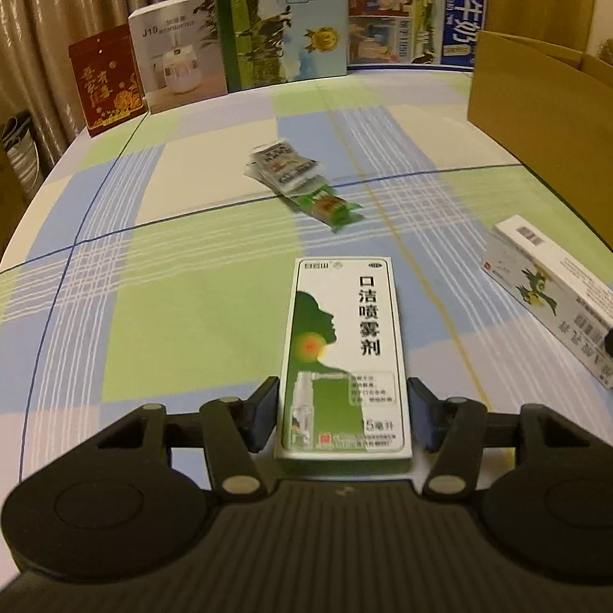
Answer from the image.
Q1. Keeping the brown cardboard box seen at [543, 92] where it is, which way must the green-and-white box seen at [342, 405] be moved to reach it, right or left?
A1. Right.

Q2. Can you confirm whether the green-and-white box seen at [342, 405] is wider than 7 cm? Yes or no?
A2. No.

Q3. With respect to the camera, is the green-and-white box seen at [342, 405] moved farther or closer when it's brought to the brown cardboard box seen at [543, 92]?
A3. Farther.

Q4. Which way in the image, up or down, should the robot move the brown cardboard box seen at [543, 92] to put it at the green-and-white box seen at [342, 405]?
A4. Down.

